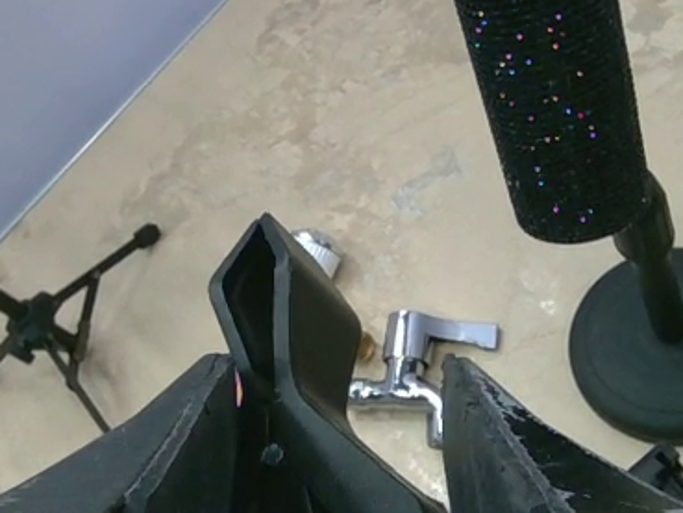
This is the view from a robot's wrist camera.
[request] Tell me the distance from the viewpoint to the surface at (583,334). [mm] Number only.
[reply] 440
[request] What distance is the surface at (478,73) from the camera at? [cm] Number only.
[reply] 20.8
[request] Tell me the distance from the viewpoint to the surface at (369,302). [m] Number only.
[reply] 0.530
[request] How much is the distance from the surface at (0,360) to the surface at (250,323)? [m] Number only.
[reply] 0.537
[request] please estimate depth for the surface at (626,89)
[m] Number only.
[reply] 0.204
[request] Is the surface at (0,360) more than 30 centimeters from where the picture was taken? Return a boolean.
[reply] True
